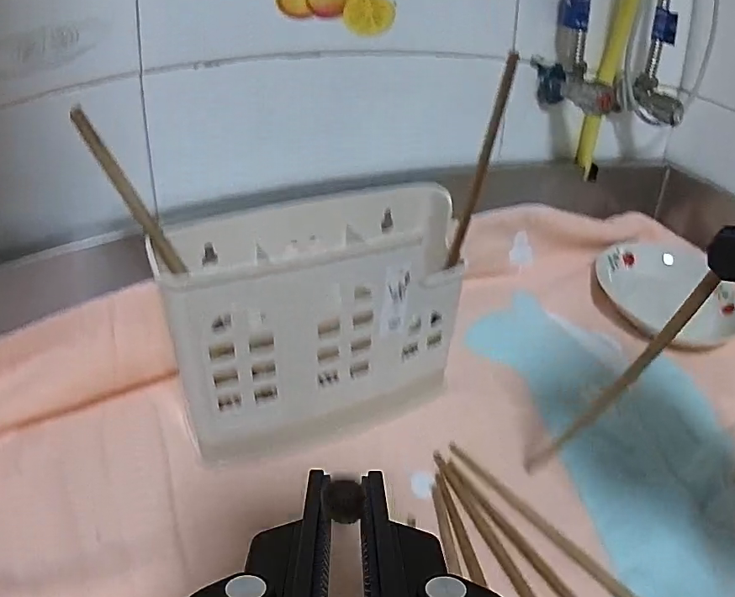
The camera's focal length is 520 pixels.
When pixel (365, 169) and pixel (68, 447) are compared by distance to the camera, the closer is pixel (68, 447).
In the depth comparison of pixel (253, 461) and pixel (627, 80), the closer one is pixel (253, 461).
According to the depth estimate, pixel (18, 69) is 26.5 cm from the camera.
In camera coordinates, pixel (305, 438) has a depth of 33.4 cm.
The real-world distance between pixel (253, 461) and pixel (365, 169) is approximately 26.1 cm.
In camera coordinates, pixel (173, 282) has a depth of 23.8 cm.
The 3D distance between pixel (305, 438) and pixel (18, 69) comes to 32.4 cm.
